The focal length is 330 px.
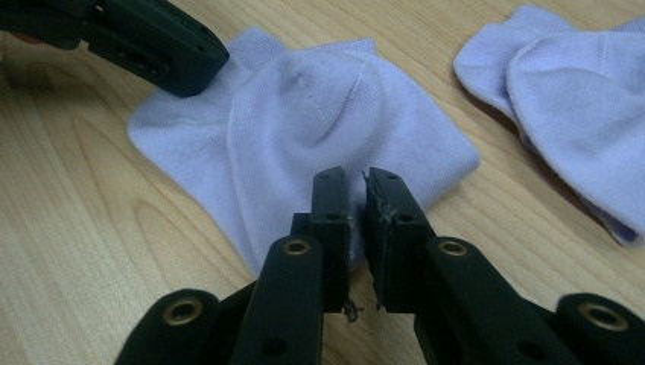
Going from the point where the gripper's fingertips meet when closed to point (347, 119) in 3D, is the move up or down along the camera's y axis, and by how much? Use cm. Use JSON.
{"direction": "up", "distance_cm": 2.5}

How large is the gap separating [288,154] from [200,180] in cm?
3.8

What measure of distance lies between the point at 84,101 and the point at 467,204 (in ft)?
0.513

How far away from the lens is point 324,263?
0.073m

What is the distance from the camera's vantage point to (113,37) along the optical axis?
102mm

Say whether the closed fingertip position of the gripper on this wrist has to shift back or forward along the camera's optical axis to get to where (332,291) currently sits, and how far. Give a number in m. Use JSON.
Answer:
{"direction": "back", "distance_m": 0.038}

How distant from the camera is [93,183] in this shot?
118 mm

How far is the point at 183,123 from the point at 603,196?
0.486ft

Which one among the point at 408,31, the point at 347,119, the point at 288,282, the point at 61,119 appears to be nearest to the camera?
the point at 288,282

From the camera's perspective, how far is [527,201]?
0.396ft

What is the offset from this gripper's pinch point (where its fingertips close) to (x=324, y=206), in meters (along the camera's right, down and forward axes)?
(-0.008, -0.001, -0.035)

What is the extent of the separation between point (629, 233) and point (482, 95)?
0.070 m

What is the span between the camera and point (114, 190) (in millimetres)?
117

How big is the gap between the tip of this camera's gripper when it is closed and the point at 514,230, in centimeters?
6.0

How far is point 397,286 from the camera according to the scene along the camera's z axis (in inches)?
2.88

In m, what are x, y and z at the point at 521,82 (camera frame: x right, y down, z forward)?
(0.077, -0.038, 0.127)

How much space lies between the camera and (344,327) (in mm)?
99

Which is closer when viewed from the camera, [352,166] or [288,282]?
[288,282]

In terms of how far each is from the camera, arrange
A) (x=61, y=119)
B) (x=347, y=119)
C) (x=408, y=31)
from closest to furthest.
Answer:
(x=347, y=119) < (x=61, y=119) < (x=408, y=31)

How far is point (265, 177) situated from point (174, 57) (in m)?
0.056

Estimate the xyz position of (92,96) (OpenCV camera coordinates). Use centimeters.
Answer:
(-9.5, -3.5, 13.6)

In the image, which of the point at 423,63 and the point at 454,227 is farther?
the point at 423,63

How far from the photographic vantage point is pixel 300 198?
9.7 cm

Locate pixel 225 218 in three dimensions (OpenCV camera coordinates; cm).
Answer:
(-3.2, 1.2, 11.0)

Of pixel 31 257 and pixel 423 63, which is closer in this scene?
pixel 31 257

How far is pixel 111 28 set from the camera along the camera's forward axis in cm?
10.1

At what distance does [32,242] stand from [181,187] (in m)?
0.050
